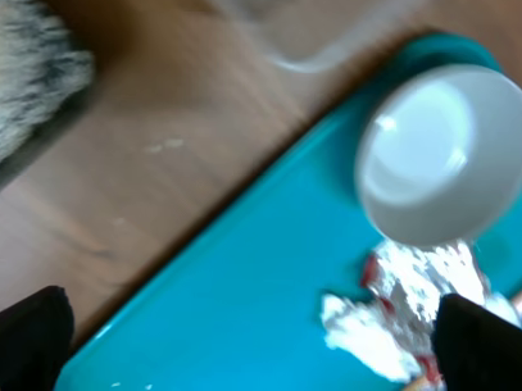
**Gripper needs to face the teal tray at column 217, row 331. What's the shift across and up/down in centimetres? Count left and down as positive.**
2.8, 18.8

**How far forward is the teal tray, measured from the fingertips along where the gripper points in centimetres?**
16.0

